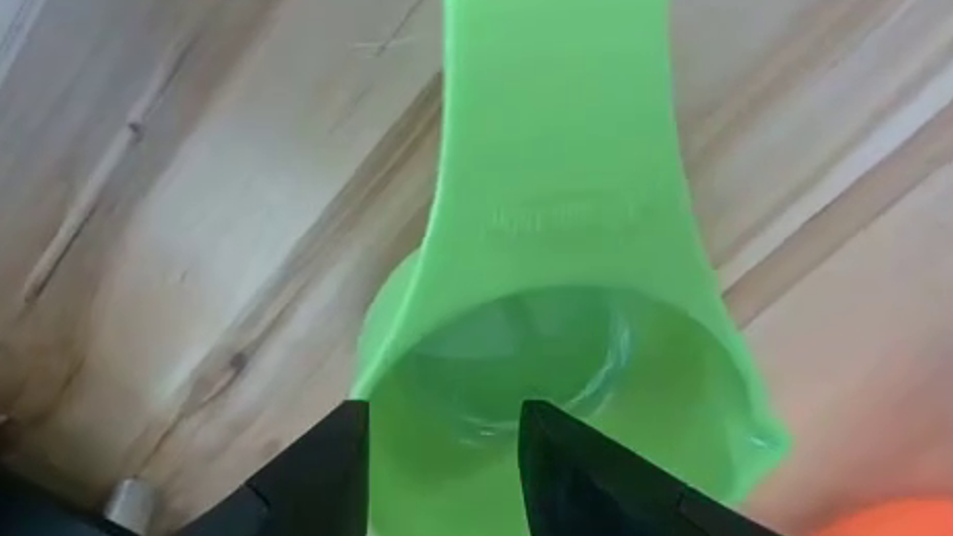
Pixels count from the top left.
The end effector points straight at the green cup near (582, 262) after shifting 2.0 cm to the right and 2.7 cm up.
